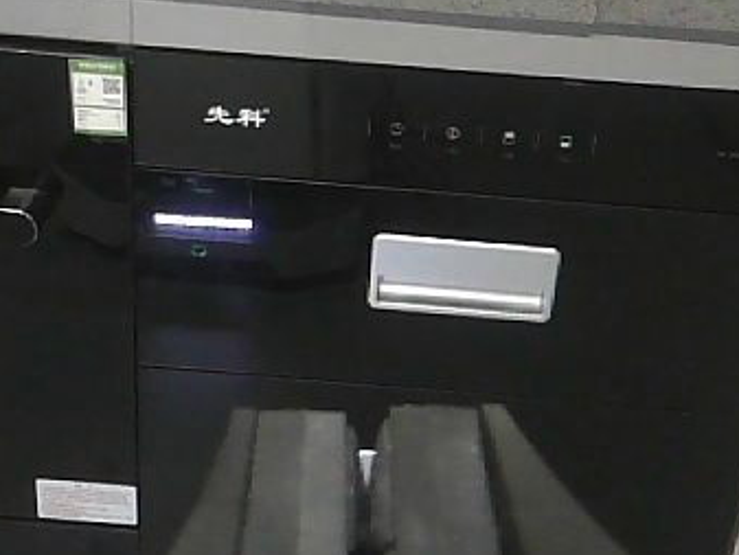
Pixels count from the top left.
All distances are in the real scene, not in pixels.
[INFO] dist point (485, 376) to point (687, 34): 36 centimetres
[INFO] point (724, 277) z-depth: 96 centimetres
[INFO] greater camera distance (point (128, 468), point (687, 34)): point (128, 468)
